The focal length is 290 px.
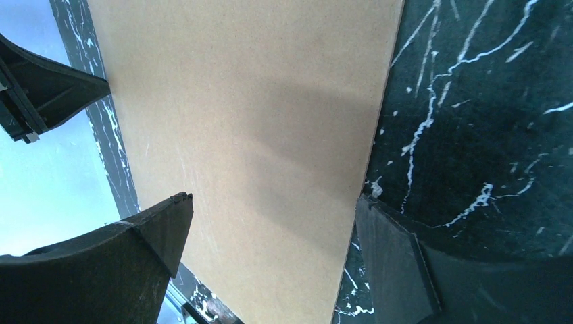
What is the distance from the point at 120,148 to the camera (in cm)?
37.3

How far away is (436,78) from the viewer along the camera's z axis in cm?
10.8

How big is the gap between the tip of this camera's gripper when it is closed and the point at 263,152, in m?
0.046

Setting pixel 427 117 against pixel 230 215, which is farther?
pixel 230 215

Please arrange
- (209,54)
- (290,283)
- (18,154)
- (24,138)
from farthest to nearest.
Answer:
1. (18,154)
2. (24,138)
3. (290,283)
4. (209,54)

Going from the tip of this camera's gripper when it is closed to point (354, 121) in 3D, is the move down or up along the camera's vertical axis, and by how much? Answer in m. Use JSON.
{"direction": "up", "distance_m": 0.038}

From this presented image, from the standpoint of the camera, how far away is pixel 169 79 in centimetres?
22.9

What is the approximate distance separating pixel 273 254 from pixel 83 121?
0.384 meters

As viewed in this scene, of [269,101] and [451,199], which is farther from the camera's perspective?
[269,101]

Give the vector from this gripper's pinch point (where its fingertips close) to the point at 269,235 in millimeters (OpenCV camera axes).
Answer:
(-5, 35, 69)

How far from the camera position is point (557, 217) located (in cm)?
10.0

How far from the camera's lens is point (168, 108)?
24.6 centimetres

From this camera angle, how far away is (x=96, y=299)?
0.073 meters

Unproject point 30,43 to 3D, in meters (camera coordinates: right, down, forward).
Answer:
(-0.316, -0.150, 0.357)

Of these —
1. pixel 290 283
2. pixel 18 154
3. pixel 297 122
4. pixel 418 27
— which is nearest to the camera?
pixel 418 27

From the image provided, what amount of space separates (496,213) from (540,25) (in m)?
0.066

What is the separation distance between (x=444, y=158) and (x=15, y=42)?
476 mm

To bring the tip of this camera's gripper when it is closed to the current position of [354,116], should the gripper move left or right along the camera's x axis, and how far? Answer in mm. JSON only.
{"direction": "right", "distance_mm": 39}

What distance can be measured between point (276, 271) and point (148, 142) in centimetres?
18.8

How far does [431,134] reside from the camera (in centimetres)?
11.7

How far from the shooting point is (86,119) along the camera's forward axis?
433 mm

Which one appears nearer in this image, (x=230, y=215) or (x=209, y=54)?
(x=209, y=54)

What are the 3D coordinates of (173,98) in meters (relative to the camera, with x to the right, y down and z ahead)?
(-0.091, -0.053, 0.235)

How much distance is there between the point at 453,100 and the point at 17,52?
1.028ft

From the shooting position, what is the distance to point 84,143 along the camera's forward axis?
446mm

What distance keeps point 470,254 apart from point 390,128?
0.069 metres

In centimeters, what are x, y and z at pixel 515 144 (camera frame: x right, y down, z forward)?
(7.9, -0.7, 10.0)
